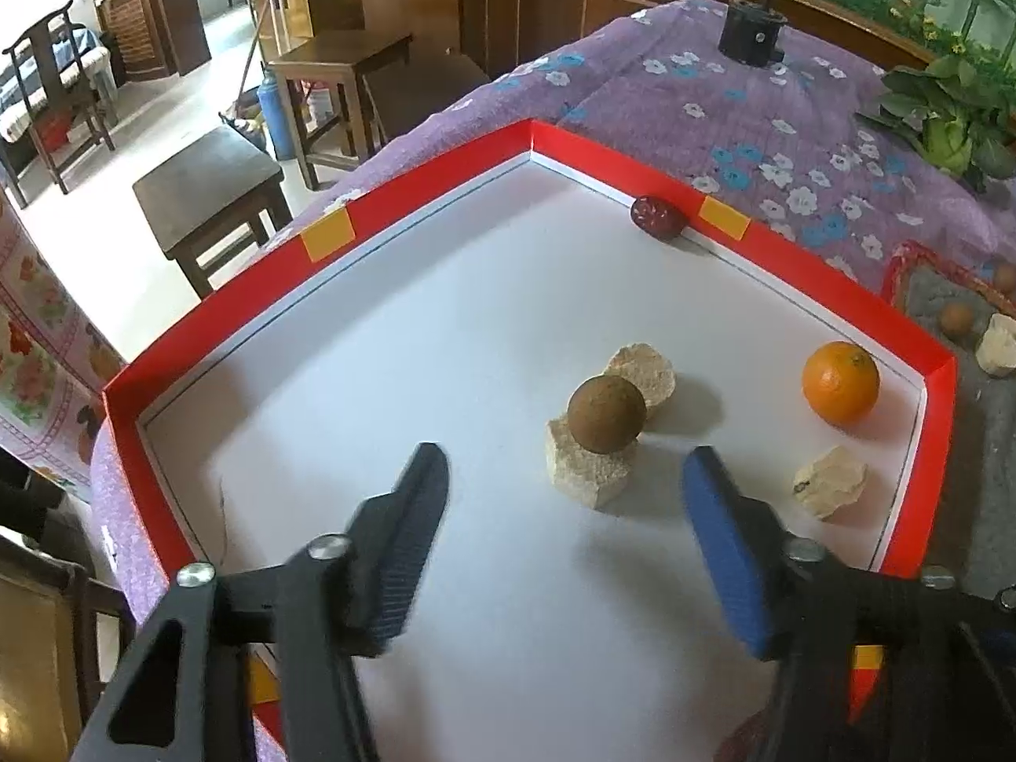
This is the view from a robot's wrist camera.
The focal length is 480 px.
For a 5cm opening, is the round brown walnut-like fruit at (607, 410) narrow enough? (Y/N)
Y

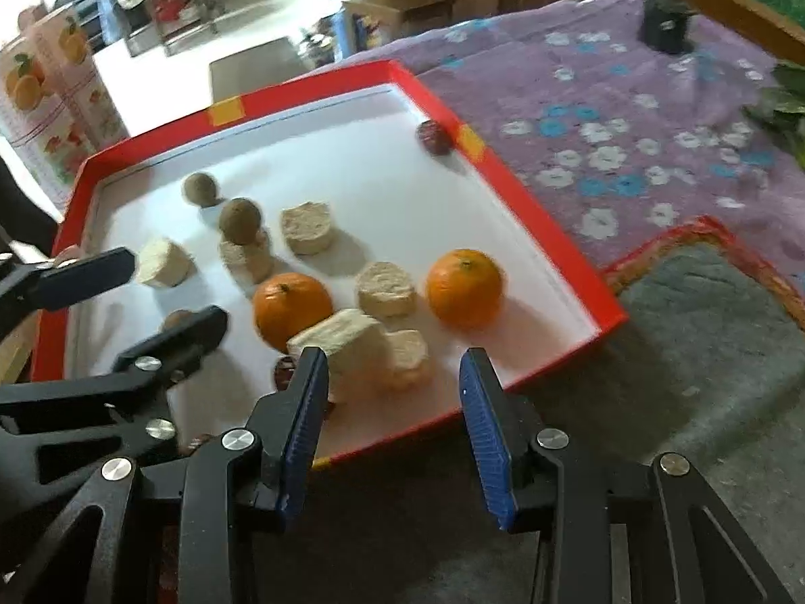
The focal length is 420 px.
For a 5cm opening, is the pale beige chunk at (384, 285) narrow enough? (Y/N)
Y

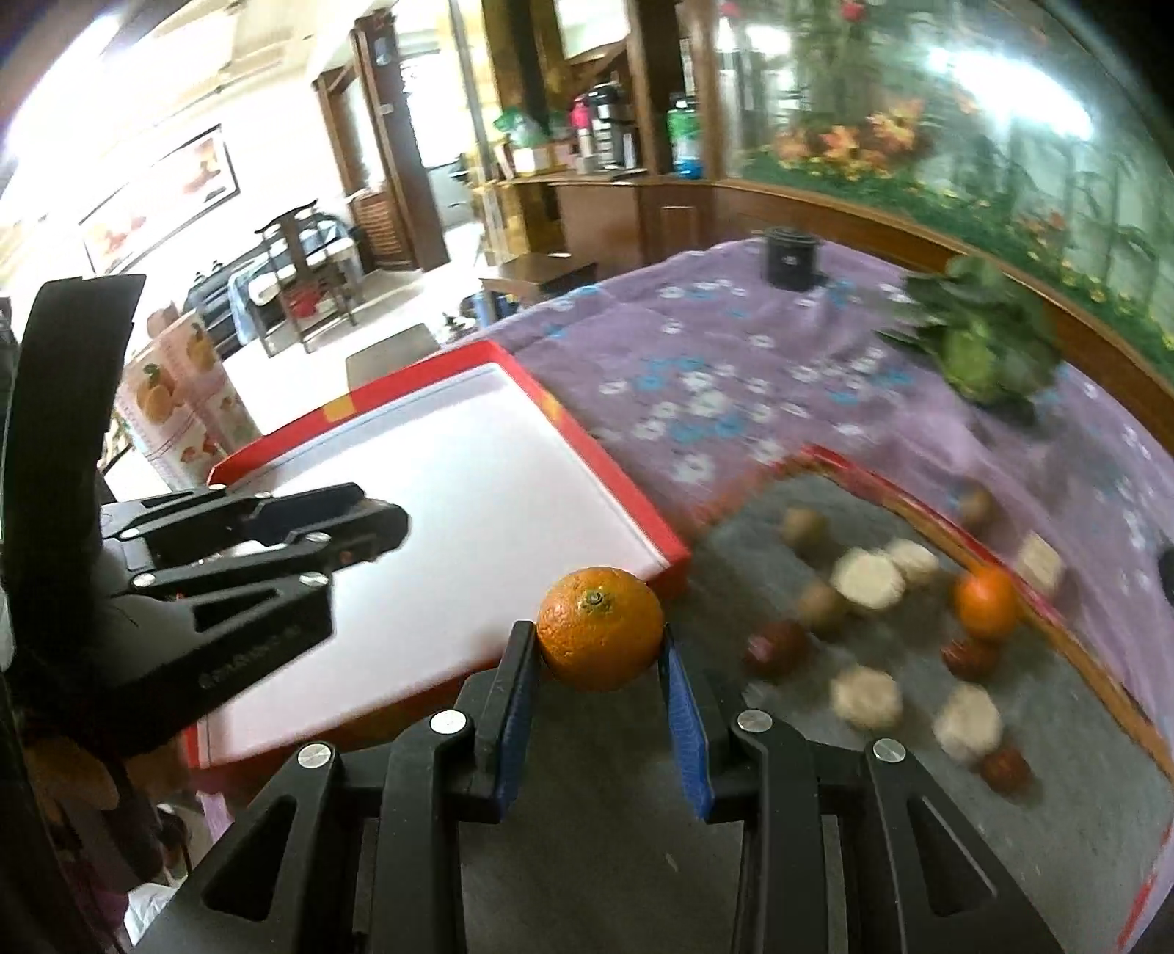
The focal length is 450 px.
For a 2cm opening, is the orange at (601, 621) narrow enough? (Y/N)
N

